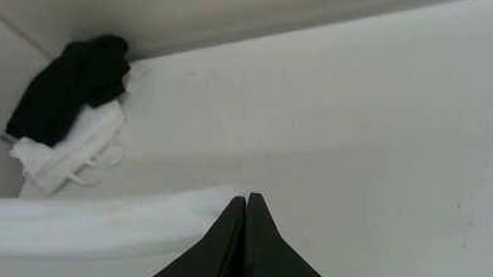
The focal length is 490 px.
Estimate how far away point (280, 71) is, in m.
0.68
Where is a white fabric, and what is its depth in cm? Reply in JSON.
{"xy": [91, 145], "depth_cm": 76.1}
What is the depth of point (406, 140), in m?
0.54
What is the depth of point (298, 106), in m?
0.63
